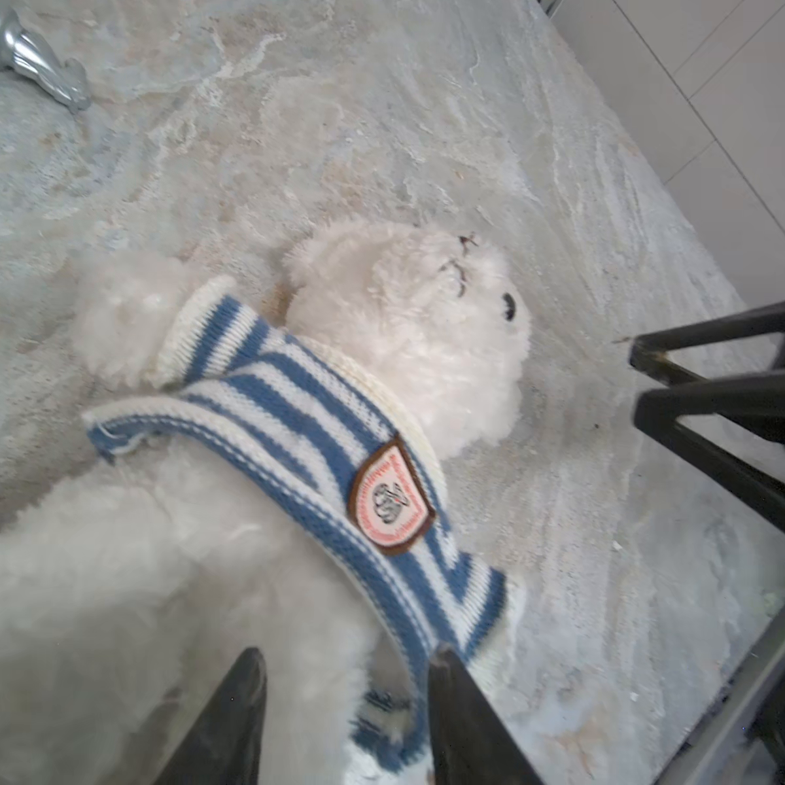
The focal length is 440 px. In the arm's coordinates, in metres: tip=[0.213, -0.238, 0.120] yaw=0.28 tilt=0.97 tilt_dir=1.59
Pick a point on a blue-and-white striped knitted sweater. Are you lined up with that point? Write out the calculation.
Blue-and-white striped knitted sweater: at (263, 401)
Going straight down, the gripper lands at: (245, 663)
Gap right in the image ~ -0.017 m (measured in the arm's xy plane; from this camera angle, the point appears right of the landing spot)
Gap up in the image ~ 0.072 m
Image right, in the arm's axes = (cos(yaw), sin(yaw)) = (cos(0.28), sin(0.28)) = (0.961, 0.276)
Image up, in the arm's axes = (-sin(yaw), cos(yaw)) = (-0.276, 0.961)
Move = gap right * image right + gap up * image up = -0.017 * (0.961, 0.276) + 0.072 * (-0.276, 0.961) = (-0.036, 0.064) m
Target = tip + move = (0.213, -0.238) + (-0.036, 0.064) = (0.177, -0.174) m
Distance to move = sqrt((-0.036)**2 + 0.064**2) = 0.073 m
Lined up (within 0.02 m)? 0.073 >= 0.02, so no
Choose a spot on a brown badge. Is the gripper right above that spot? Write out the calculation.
Brown badge: at (390, 508)
Going straight down, the gripper lands at: (245, 663)
Gap right in the image ~ 0.029 m
Gap up in the image ~ 0.045 m
Image right, in the arm's axes = (cos(yaw), sin(yaw)) = (cos(0.28), sin(0.28)) = (0.961, 0.276)
Image up, in the arm's axes = (-sin(yaw), cos(yaw)) = (-0.276, 0.961)
Move = gap right * image right + gap up * image up = 0.029 * (0.961, 0.276) + 0.045 * (-0.276, 0.961) = (0.015, 0.051) m
Target = tip + move = (0.213, -0.238) + (0.015, 0.051) = (0.228, -0.187) m
Distance to move = sqrt(0.015**2 + 0.051**2) = 0.053 m
Lined up (within 0.02 m)? 0.053 >= 0.02, so no
